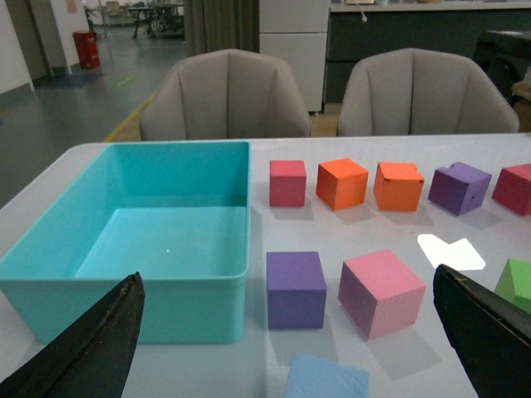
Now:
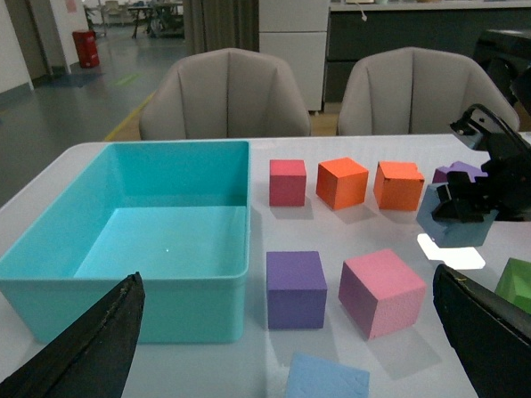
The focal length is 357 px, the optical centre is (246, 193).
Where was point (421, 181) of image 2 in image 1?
[421, 181]
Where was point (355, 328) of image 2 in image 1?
[355, 328]
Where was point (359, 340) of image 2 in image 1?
[359, 340]
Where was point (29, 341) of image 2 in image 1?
[30, 341]
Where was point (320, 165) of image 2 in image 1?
[320, 165]
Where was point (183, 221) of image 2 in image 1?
[184, 221]
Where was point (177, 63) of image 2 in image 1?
[178, 64]
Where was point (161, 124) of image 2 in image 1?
[162, 124]
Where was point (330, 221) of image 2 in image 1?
[330, 221]
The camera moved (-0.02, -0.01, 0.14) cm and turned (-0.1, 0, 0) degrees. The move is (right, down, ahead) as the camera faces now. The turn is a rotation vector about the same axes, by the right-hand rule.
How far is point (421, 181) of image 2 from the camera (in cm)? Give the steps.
In image 1: (421, 181)
Lens distortion: small
With the camera's turn undone = (421, 181) rotated by (0.1, 0, 0) degrees = (421, 180)
Disparity in y = 180 - 181 = -1 px, too small to triangulate
Depth by eye ~ 54.0 cm
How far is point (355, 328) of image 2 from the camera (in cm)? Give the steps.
In image 1: (355, 328)
Lens distortion: small
With the camera's turn undone = (355, 328) rotated by (0.1, 0, 0) degrees = (355, 327)
Disparity in y = 327 - 328 = -1 px, too small to triangulate
Depth by eye ~ 38.0 cm
